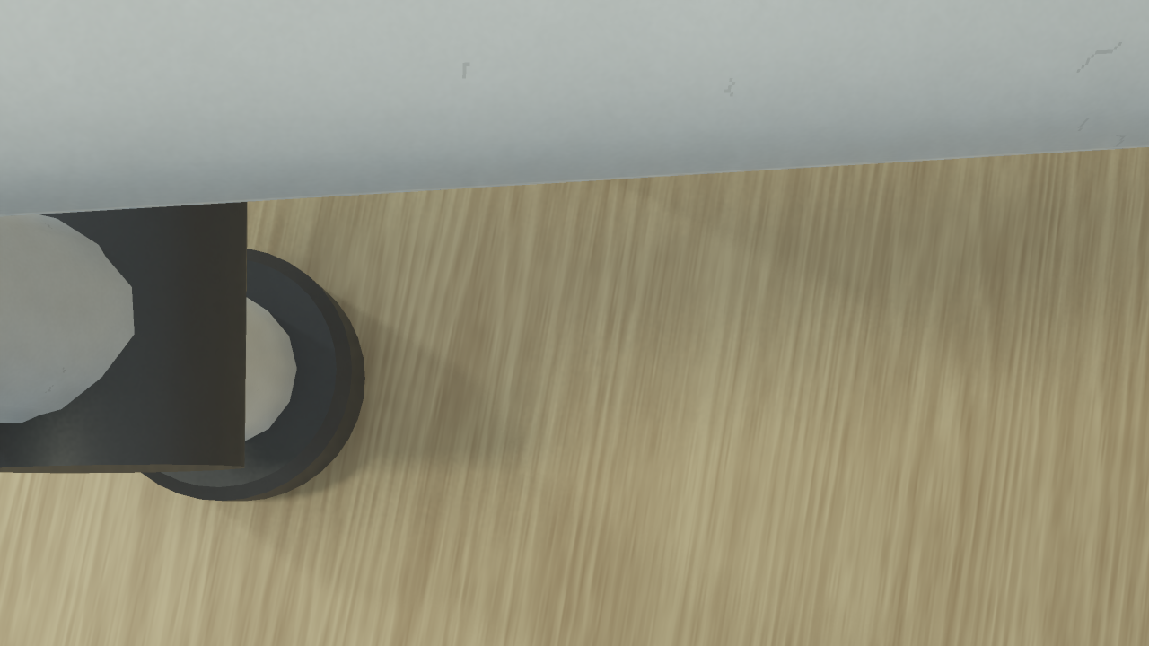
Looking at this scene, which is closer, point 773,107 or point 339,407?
point 773,107

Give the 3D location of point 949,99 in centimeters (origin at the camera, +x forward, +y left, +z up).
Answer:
(16.1, -4.3, 2.6)

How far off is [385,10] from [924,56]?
6.0cm

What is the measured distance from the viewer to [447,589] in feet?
1.459

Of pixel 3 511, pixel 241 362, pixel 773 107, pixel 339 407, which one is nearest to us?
pixel 773 107

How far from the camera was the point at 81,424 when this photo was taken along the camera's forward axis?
0.293 meters

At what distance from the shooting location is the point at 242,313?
12.73 inches

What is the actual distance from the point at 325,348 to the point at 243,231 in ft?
0.322

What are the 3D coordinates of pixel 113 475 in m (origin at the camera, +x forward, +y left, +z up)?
(0.449, 0.148, -0.049)

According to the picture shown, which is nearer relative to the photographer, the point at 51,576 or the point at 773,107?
the point at 773,107

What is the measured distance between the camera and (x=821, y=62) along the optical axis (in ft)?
0.504

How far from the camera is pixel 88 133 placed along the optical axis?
0.141 metres

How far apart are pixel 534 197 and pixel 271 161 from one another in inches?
12.38

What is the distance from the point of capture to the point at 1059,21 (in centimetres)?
15.8

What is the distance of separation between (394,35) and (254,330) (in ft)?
0.783

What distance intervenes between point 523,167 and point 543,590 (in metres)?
0.304

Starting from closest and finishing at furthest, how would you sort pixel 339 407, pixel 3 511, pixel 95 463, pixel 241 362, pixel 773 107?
pixel 773 107
pixel 95 463
pixel 241 362
pixel 339 407
pixel 3 511

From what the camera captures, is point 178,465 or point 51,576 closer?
point 178,465

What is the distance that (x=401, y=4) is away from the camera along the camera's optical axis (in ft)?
0.464

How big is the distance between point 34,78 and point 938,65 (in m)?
0.096

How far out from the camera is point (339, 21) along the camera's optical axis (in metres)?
0.140

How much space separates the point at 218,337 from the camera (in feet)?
1.021

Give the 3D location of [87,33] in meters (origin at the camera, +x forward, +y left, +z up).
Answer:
(0.136, 0.047, 0.028)
